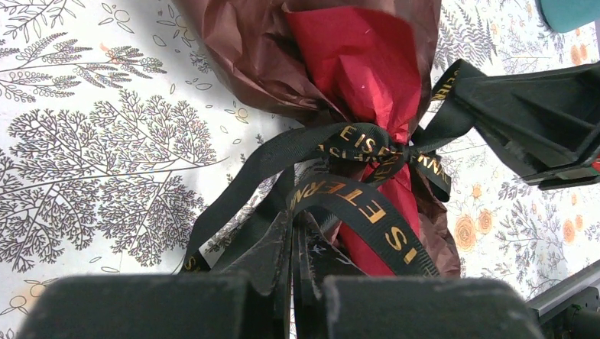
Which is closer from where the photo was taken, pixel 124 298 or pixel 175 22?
pixel 124 298

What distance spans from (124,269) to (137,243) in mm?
16

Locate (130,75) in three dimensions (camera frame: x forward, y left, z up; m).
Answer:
(0.204, 0.105, 0.058)

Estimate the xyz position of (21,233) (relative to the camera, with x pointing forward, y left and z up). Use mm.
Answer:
(169, 145, -33)

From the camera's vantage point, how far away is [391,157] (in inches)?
7.92

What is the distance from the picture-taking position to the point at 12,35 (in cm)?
17.7

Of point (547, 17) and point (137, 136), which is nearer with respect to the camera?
point (137, 136)

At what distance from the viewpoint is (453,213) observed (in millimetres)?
351

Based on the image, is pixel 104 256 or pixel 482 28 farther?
pixel 482 28

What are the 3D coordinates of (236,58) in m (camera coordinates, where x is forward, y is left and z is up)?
(0.192, 0.037, 0.064)

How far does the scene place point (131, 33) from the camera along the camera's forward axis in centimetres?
20.7

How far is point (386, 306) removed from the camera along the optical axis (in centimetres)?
3.1

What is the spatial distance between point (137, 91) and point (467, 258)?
1.160ft

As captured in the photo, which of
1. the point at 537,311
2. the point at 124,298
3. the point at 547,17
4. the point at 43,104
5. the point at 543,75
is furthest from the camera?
the point at 547,17

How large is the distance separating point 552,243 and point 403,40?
1.464ft

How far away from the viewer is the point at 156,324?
0.097 ft

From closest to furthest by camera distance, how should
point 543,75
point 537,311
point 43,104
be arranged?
1. point 43,104
2. point 543,75
3. point 537,311

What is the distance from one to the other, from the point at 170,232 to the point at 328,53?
0.482ft

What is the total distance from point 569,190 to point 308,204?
557 mm

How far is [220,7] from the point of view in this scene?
0.182 metres

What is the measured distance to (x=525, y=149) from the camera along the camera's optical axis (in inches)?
7.96

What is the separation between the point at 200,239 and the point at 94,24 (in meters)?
0.144

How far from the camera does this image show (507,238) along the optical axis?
400 millimetres
